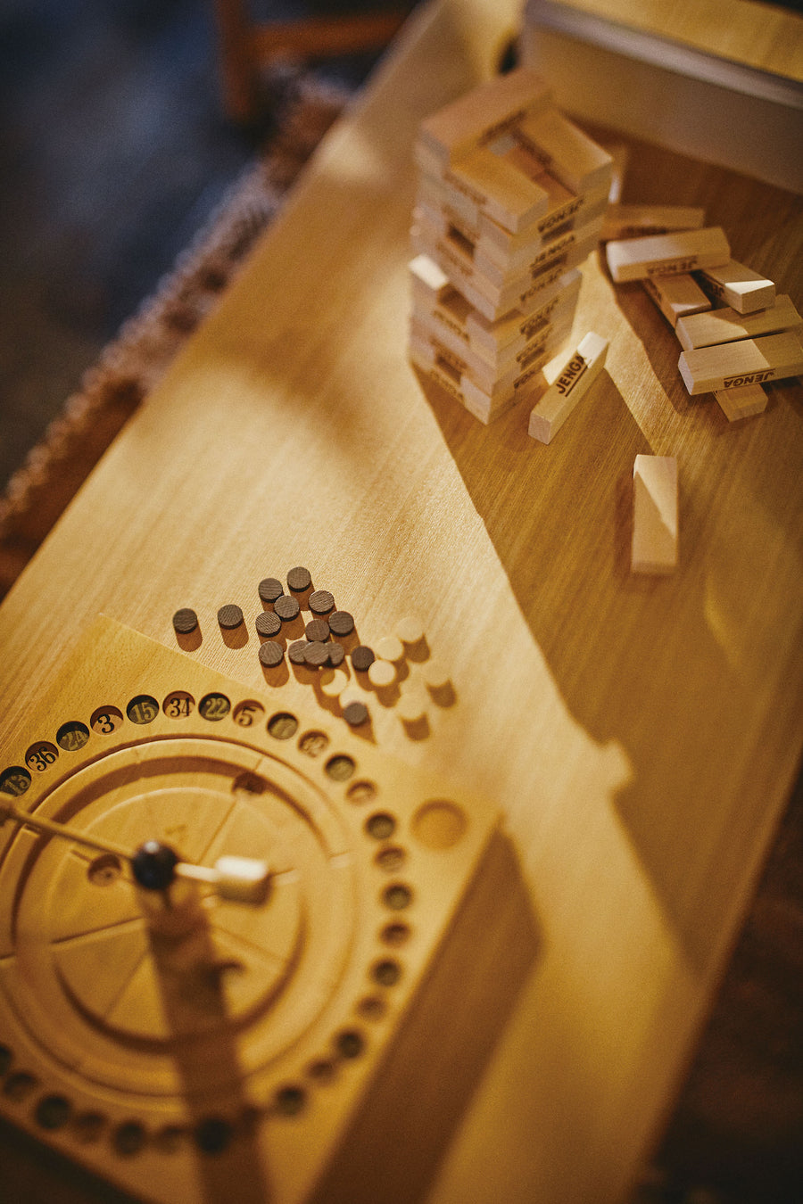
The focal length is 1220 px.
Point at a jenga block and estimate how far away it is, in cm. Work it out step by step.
Location: (483, 113)
Endpoints: (425, 146), (543, 81)
Size in pixels = √((543 - 425)² + (146 - 81)²) = 135 px
Physical size ≈ 6.7 cm
Depth = focal length × physical size / size in pixels = 1220 × 6.7 / 135 = 60.5 cm
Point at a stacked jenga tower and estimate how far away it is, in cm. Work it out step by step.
Location: (500, 238)
Endpoints: (477, 416), (525, 68)
Size in pixels = √((525 - 477)² + (416 - 68)²) = 351 px
Physical size ≈ 17.8 cm
Depth = focal length × physical size / size in pixels = 1220 × 17.8 / 351 = 61.9 cm
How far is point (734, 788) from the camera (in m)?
0.575
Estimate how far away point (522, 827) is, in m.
0.571
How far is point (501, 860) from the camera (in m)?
0.566
